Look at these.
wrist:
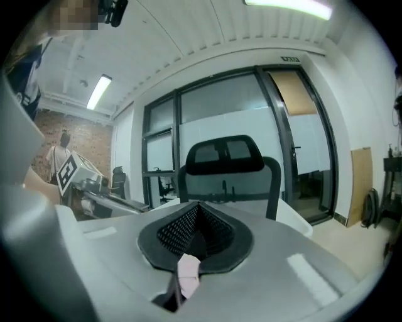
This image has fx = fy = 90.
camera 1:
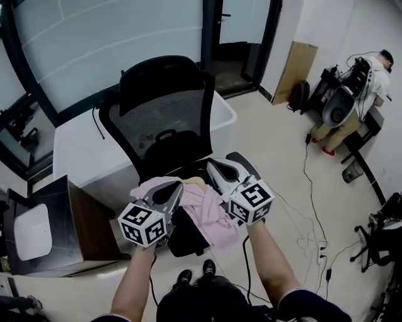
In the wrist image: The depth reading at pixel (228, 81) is 1.42 metres.
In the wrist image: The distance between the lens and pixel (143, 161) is 1.91 metres.
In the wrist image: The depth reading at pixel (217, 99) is 1.47 metres.
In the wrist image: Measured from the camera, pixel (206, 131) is 1.47 metres away.
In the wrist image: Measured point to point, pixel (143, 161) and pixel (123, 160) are 0.47 metres apart.
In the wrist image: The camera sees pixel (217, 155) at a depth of 0.46 metres.
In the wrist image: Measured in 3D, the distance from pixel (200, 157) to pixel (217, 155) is 0.09 metres.
